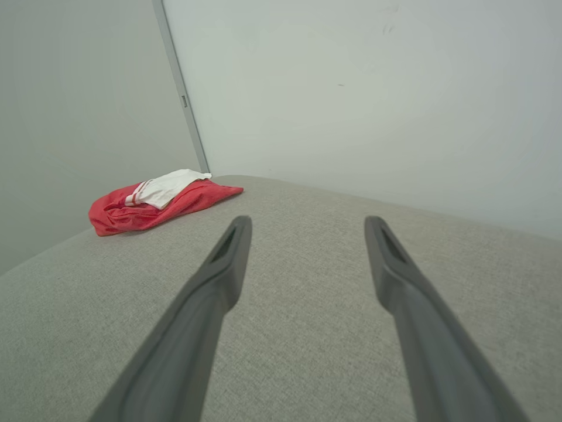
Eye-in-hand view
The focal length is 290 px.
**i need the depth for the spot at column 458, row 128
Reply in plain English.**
It's roughly 48.0 centimetres from the lens.

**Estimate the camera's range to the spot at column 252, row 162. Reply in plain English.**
93.1 centimetres, roughly.

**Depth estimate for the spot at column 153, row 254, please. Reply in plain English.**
Roughly 39.2 centimetres.

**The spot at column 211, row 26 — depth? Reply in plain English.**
Roughly 79.9 centimetres.

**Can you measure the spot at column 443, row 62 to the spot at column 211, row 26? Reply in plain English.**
That's roughly 63.6 centimetres.

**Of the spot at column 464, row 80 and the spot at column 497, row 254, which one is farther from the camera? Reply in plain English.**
The spot at column 464, row 80 is deeper.

